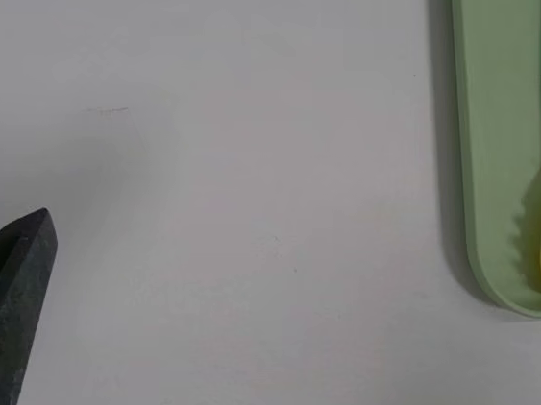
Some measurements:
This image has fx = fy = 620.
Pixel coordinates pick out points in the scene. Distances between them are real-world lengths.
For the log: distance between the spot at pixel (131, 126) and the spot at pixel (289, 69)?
around 72 millimetres
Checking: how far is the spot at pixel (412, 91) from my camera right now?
around 283 millimetres
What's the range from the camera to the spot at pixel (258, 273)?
around 256 millimetres
